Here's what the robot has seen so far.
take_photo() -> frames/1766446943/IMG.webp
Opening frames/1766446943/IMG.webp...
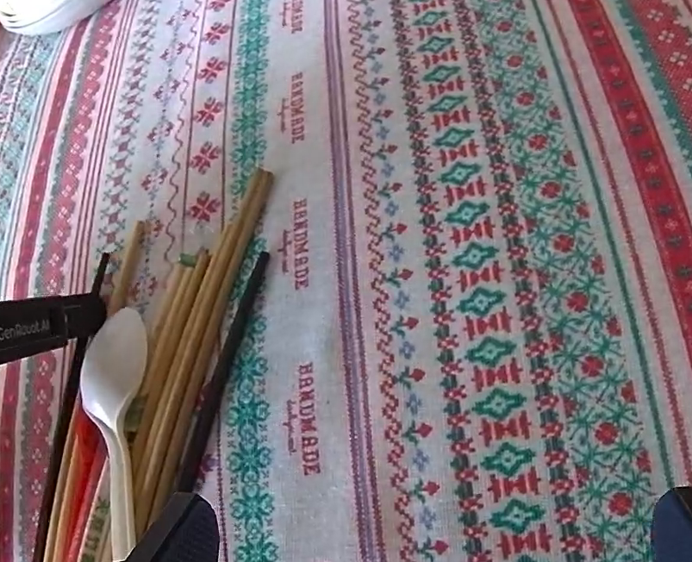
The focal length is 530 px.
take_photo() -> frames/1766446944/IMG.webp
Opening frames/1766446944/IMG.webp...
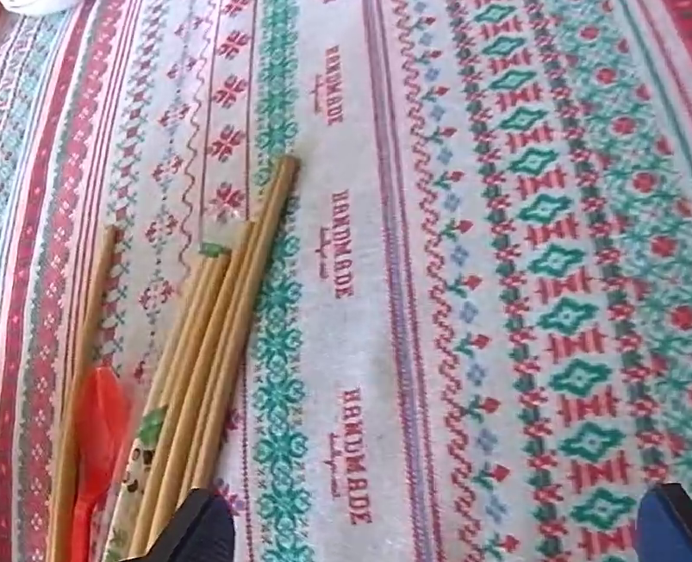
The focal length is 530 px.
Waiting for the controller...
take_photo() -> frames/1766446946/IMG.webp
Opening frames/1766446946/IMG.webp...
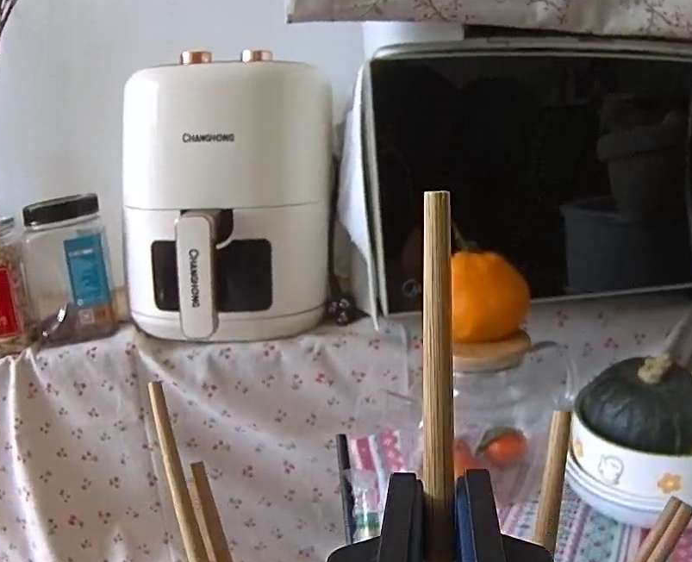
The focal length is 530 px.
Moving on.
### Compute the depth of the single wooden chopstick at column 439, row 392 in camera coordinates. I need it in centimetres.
about 13.0 centimetres

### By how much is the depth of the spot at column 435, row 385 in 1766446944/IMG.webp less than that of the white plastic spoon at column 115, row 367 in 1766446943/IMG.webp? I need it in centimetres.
6.9 centimetres

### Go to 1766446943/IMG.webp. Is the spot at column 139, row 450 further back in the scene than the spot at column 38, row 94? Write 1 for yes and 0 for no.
0

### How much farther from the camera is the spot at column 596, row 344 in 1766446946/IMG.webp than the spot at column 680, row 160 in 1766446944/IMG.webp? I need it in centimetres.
48.6 centimetres

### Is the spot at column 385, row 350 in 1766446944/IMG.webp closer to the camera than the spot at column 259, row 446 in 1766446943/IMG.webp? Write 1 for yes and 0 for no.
1

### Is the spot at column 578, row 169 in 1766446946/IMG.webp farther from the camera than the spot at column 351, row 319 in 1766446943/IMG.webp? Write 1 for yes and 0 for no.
1

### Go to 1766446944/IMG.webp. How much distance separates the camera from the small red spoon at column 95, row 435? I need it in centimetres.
about 22.0 centimetres

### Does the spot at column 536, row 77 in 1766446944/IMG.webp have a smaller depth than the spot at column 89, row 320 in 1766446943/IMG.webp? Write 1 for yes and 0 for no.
1

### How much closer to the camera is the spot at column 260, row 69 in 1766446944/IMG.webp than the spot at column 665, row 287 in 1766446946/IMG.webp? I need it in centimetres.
35.4 centimetres

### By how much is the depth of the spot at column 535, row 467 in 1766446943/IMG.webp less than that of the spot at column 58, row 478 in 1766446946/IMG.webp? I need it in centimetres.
45.8 centimetres

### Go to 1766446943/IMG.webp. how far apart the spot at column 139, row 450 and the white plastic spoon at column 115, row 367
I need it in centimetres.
about 3.5 centimetres

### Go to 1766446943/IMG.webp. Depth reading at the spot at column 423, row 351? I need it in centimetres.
about 21.2 centimetres

